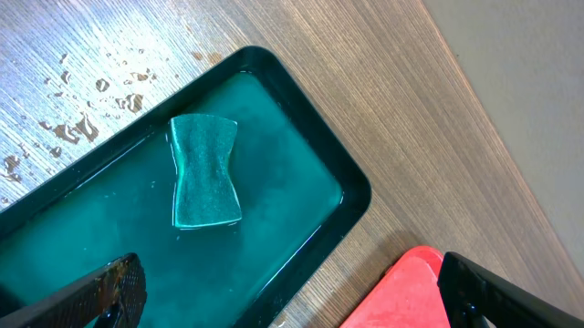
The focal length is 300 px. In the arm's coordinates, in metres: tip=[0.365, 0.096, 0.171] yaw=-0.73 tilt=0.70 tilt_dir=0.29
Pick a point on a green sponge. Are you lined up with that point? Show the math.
Green sponge: at (203, 133)
Going straight down, the gripper lands at: (213, 228)
Gap right in the picture ≈ -0.010 m
Gap up in the picture ≈ 0.076 m
Picture right, in the arm's axes = (cos(yaw), sin(yaw)) = (cos(-0.73), sin(-0.73)) = (0.745, -0.667)
Picture up, in the arm's axes = (-sin(yaw), cos(yaw)) = (0.667, 0.745)
Move = gap right × picture right + gap up × picture up = -0.010 × (0.745, -0.667) + 0.076 × (0.667, 0.745) = (0.043, 0.063) m
Target = tip + move = (0.365, 0.096) + (0.043, 0.063) = (0.408, 0.159) m
Distance to move = √(0.043² + 0.063²) = 0.076 m
Lined up (within 0.02 m)? 0.076 ≥ 0.02, so no
